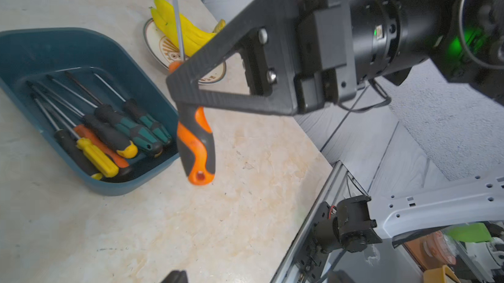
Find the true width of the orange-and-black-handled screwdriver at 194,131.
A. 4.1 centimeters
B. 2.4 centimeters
B. 2.4 centimeters
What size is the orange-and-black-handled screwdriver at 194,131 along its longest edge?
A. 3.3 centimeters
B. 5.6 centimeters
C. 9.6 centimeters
B. 5.6 centimeters
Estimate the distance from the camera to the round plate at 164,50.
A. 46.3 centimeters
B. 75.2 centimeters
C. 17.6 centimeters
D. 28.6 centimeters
A. 46.3 centimeters
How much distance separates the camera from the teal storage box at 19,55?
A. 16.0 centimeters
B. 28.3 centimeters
B. 28.3 centimeters
